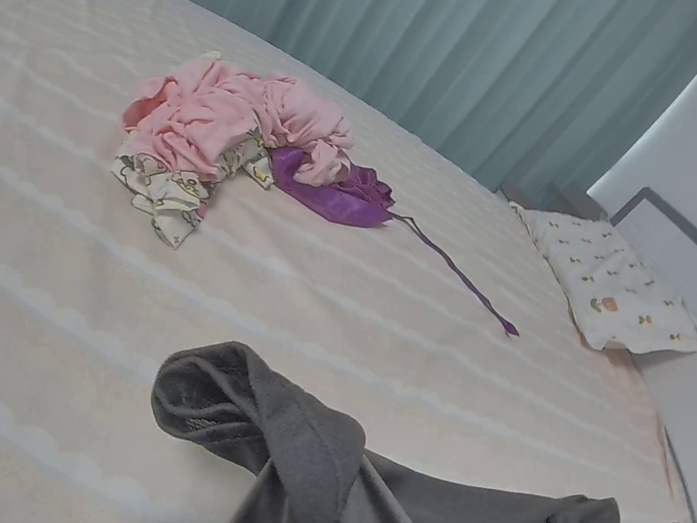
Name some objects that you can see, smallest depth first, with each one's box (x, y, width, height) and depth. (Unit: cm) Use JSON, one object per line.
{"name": "white patterned cloth", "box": [111, 130, 163, 118], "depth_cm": 28.0}
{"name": "pink cloth", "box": [120, 57, 233, 129], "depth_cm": 30.9}
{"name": "purple cloth", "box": [270, 147, 249, 190], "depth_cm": 49.3}

